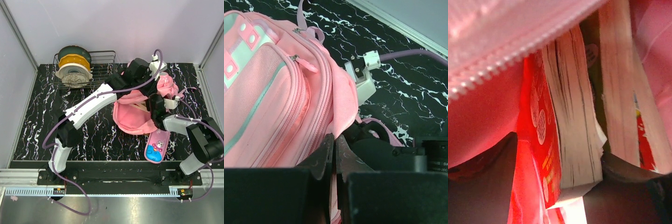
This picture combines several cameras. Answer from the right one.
the book at (572, 117) camera distance	8.7 centimetres
pixel (489, 164) camera distance	8.0 centimetres
pixel (556, 111) camera distance	8.5 centimetres
pixel (505, 158) camera distance	10.1 centimetres
pixel (556, 62) camera distance	9.0 centimetres
pixel (484, 176) camera distance	6.9 centimetres
Distance (pixel (596, 180), pixel (484, 176))	4.9 centimetres
sensor-to-pixel (596, 180) distance	8.3 centimetres
